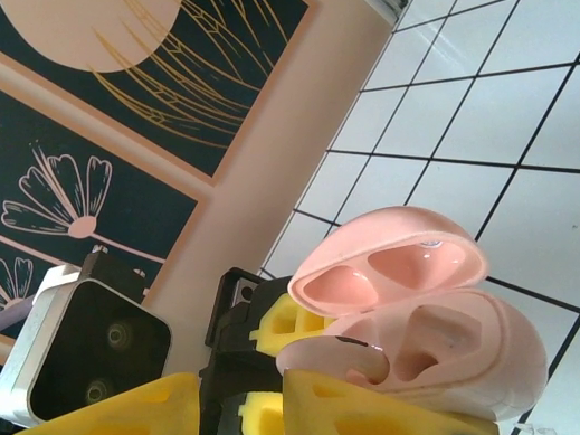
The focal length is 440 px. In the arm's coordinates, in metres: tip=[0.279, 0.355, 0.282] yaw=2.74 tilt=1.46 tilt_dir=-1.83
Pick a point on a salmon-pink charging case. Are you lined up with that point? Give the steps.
Salmon-pink charging case: pixel (392, 306)
Spot straight below the gripper: below the picture
Gap right in the picture: about 0.026 m
Gap up in the picture: about 0.021 m
Picture right, in the arm's axes = (cos(yaw), sin(yaw)) = (cos(2.74), sin(2.74)) = (-0.920, 0.391)
Picture up, in the arm's axes = (-sin(yaw), cos(yaw)) = (-0.391, -0.920)
Move = gap right * picture right + gap up * picture up = 0.026 * (-0.920, 0.391) + 0.021 * (-0.391, -0.920) = (-0.032, -0.009) m
New position = tip + move = (0.279, 0.355) + (-0.032, -0.009) = (0.247, 0.346) m
Distance to move = sqrt((-0.032)^2 + (-0.009)^2) = 0.033 m
Lined up (within 0.02 m)? 0.033 >= 0.02, so no
